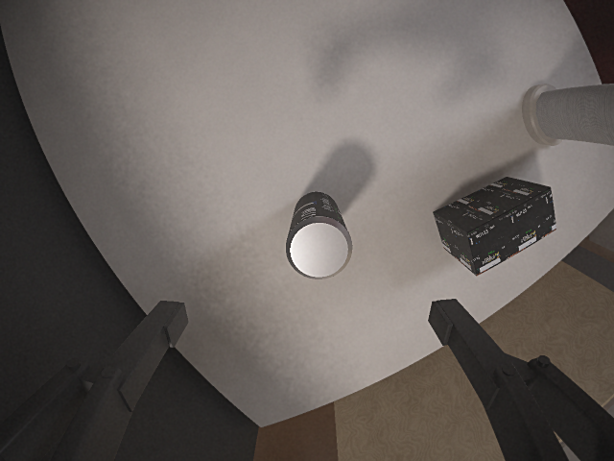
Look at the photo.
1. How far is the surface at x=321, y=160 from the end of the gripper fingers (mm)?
Looks like 256 mm.
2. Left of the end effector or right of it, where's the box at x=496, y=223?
Right for the box at x=496, y=223.
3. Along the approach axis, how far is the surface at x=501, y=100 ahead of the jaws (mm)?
Estimated 252 mm.
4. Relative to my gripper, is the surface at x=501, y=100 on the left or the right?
Right, I think.
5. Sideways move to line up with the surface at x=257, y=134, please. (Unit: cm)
Roughly 5.9 cm left.
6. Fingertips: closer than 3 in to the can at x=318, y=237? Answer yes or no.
No
